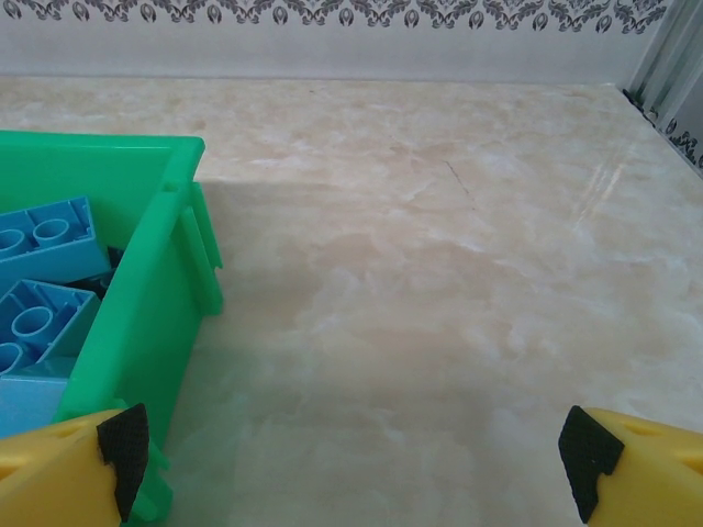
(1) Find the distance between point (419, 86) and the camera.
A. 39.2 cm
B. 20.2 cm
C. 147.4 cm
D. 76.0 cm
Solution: A. 39.2 cm
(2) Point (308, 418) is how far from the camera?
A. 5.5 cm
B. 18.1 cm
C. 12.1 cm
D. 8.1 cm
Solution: B. 18.1 cm
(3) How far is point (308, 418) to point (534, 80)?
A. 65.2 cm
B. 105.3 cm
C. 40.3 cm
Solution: C. 40.3 cm
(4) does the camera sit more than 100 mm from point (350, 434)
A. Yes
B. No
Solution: A. Yes
